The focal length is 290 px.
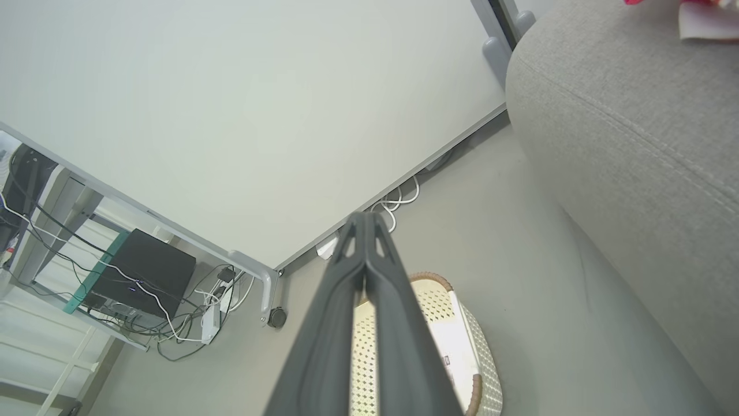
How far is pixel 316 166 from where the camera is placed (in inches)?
30.55

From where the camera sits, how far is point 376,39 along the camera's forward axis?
0.594 meters

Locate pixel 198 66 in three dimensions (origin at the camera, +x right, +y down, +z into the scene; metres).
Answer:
(-0.360, -0.294, 0.590)

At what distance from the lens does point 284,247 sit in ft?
3.164

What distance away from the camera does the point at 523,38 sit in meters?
0.363

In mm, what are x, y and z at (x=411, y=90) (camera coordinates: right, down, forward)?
(105, -271, 670)

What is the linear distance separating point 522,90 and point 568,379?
0.414m

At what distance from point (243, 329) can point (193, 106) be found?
85.4 centimetres

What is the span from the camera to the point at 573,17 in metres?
0.289

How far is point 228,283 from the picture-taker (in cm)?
139.5

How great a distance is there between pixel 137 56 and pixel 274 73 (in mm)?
281

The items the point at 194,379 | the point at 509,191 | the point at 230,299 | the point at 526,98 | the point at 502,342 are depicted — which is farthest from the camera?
the point at 230,299

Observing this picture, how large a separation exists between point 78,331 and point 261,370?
199.1cm

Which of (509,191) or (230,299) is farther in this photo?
(230,299)

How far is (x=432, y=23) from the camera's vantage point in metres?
0.586

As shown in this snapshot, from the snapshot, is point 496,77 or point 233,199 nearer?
point 496,77

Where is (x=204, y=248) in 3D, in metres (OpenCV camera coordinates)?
(-0.546, 0.147, 0.934)

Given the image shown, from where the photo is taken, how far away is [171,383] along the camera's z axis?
4.071 ft

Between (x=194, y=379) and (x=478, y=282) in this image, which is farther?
(x=194, y=379)

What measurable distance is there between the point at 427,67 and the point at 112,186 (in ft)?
2.917

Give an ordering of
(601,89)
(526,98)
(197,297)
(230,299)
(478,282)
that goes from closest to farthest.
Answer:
(601,89), (526,98), (478,282), (230,299), (197,297)

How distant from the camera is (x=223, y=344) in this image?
1.125 m

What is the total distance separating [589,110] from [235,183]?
78.4 cm
